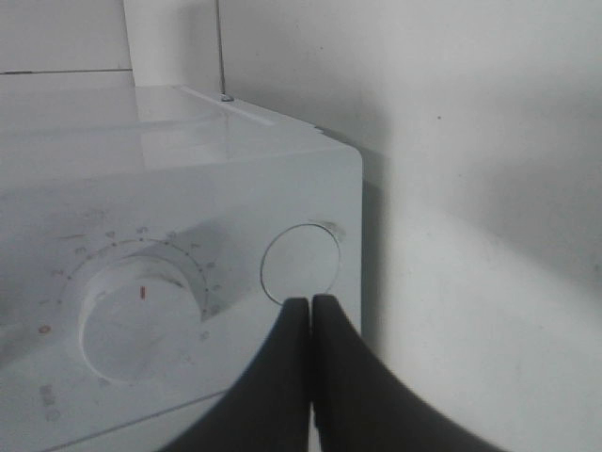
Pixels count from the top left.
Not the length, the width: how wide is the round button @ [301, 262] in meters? 0.034
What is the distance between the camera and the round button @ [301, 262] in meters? 0.189
